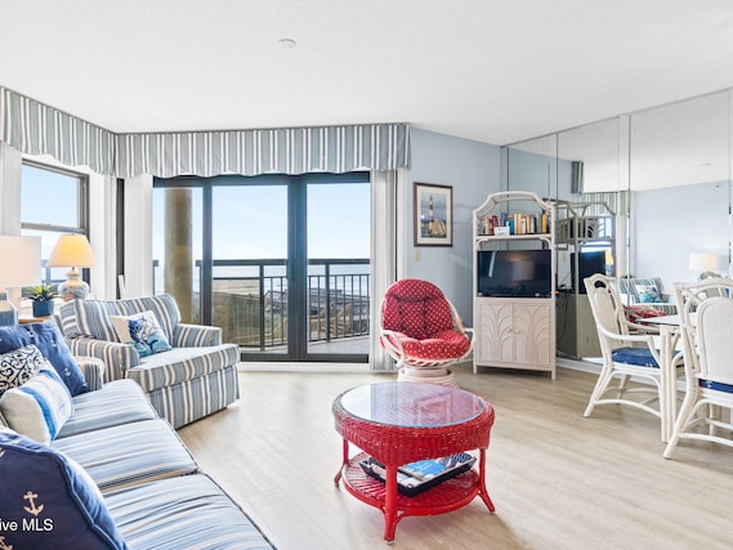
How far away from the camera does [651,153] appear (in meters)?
4.40

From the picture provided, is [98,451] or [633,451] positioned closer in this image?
[98,451]

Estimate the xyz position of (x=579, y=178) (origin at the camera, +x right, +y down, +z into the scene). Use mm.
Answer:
(2158, -985, 4874)

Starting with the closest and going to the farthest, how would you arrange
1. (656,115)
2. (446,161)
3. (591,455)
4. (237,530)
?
(237,530) → (591,455) → (656,115) → (446,161)

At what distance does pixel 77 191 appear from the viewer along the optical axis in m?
4.65

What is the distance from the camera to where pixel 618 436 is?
9.94 ft

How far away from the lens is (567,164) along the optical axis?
4.96 m

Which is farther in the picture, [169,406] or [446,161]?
[446,161]

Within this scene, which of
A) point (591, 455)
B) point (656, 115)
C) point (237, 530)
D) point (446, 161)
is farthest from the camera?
point (446, 161)

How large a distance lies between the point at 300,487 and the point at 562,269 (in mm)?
3726

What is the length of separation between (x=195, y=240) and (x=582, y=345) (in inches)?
165

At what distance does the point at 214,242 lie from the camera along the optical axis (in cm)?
493

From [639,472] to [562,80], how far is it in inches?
106

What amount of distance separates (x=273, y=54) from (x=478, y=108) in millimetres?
1980

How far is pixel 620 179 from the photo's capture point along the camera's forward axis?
4544mm

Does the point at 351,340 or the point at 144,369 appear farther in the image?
the point at 351,340

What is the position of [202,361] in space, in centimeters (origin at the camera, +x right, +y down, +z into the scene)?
(-115, 60, 324)

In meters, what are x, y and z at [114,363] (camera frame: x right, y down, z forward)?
(-1.58, 0.55, 2.87)

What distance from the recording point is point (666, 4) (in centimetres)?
254

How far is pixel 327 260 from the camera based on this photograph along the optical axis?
491 cm

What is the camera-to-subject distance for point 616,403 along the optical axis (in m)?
3.51

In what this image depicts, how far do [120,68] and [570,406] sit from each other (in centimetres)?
409

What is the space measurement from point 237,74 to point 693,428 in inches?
155
